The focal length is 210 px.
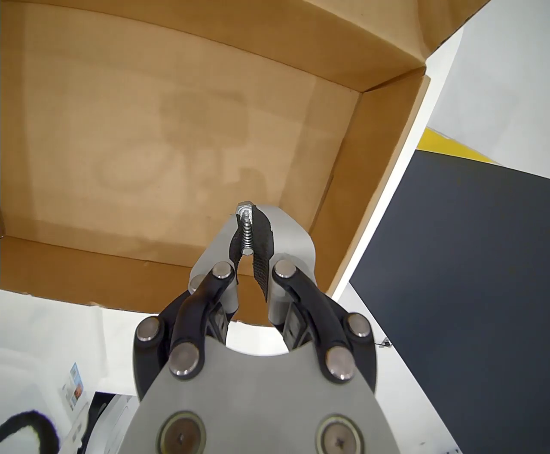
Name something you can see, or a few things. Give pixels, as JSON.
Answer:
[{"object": "bolt", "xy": [246, 237]}]

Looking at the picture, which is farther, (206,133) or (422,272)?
(422,272)

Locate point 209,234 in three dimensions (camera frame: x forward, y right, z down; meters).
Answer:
(0.209, -0.055, 0.013)

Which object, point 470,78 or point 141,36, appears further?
point 470,78

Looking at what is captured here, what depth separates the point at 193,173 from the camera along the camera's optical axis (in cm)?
18.4

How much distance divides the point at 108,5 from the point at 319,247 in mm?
240

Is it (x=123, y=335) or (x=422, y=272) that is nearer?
(x=123, y=335)

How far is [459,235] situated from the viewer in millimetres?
645

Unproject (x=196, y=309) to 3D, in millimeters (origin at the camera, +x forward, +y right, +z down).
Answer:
(72, -24, 31)

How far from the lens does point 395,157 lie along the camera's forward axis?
0.129m

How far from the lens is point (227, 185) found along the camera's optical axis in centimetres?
19.1

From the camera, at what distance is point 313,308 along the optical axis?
7.2cm

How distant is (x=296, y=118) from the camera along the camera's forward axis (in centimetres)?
17.2

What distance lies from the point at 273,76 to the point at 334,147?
79mm

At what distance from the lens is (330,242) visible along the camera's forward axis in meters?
0.179

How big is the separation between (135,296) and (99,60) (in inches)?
7.31

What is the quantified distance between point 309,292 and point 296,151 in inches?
5.47

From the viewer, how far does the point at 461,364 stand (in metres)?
0.545
